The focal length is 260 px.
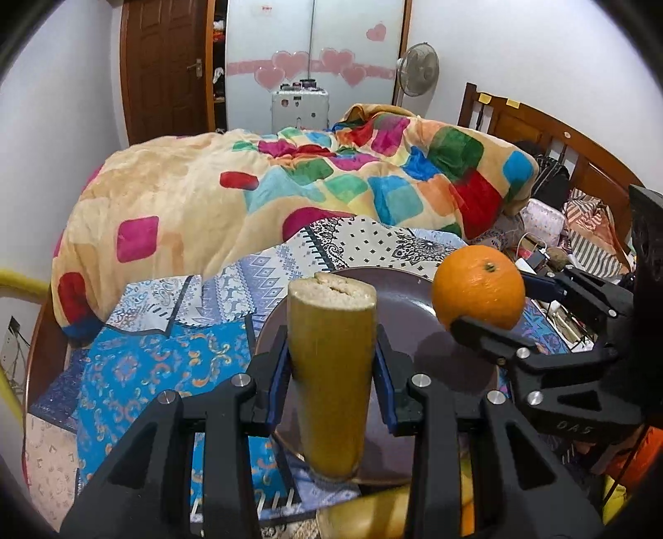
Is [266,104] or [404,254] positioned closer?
[404,254]

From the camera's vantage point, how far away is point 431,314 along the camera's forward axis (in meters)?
0.22

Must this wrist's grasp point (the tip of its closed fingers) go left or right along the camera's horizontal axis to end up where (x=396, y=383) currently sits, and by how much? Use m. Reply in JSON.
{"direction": "right", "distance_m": 0.022}

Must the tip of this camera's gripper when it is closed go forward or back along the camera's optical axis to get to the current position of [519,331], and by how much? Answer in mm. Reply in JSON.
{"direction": "forward", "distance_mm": 88}

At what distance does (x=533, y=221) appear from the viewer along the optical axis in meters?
0.70

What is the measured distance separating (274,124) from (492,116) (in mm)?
1345

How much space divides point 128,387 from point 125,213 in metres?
0.37

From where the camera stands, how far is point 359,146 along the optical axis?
87.5 cm

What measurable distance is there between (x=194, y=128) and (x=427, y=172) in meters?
2.25

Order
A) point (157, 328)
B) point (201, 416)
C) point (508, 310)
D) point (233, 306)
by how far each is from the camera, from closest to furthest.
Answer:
point (201, 416) < point (508, 310) < point (157, 328) < point (233, 306)

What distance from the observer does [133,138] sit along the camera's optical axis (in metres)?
1.65

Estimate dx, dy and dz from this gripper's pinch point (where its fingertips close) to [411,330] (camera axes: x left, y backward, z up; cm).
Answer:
(-7.0, -8.4, -2.1)

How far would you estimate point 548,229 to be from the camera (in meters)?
0.66

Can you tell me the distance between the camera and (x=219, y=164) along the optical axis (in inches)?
20.89

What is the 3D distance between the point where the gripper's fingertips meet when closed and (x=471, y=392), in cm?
13.1

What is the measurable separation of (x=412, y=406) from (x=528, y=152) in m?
1.35

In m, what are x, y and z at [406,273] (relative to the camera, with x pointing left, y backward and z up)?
(-0.074, -0.249, -0.006)

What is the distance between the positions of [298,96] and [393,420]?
65.64 inches

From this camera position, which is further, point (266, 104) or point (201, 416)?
point (266, 104)

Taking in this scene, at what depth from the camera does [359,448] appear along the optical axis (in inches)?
4.17

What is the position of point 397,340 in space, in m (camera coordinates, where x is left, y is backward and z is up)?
(-0.056, -0.207, -0.063)

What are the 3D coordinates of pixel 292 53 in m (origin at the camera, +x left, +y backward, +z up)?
(0.287, -1.343, 1.541)

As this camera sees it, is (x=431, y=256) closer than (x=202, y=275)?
Yes

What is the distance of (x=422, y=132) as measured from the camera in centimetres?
63.9

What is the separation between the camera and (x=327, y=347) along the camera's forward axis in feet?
0.28

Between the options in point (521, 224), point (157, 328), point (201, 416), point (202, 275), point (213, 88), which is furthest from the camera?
point (213, 88)

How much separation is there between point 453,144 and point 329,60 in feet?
5.08
